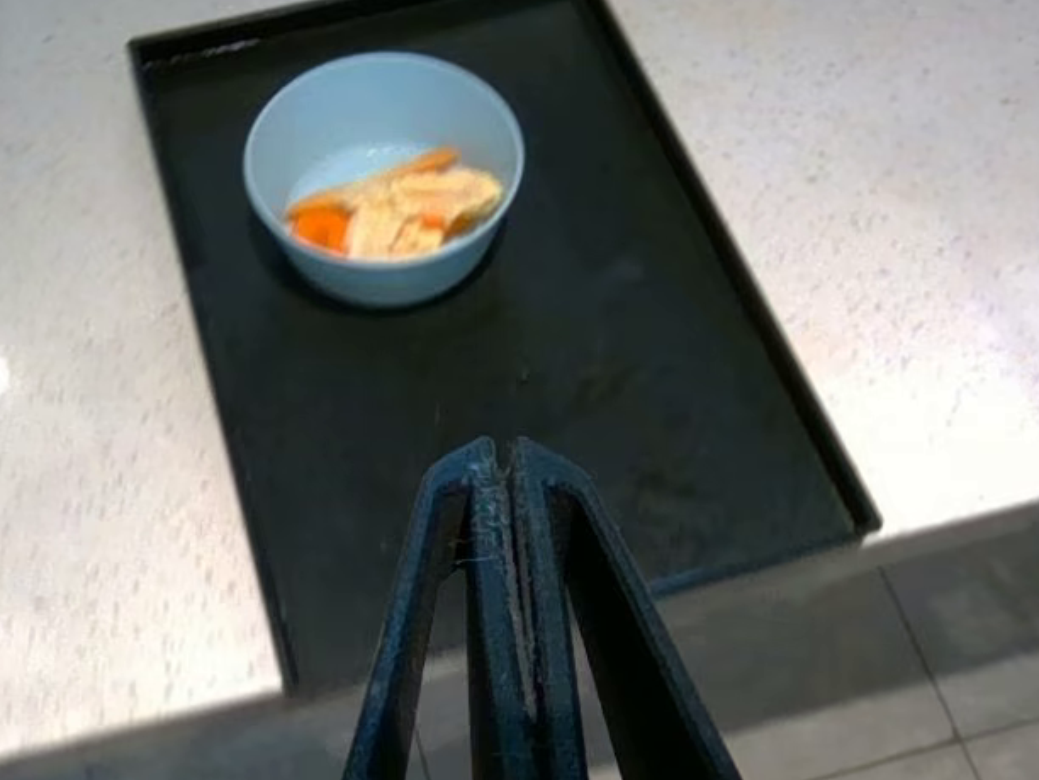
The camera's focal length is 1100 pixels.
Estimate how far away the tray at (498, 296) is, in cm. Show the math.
True size ~ 25.3 cm
Edge pixels: (209, 369), (731, 239)
Apparent size = sqrt((731 - 209)**2 + (369 - 239)**2) = 538 px
Depth = focal length * true size / apparent size = 1100 * 25.3 / 538 = 51.7 cm
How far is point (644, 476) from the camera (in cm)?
47.6
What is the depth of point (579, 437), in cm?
48.5
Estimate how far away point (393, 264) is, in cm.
46.4
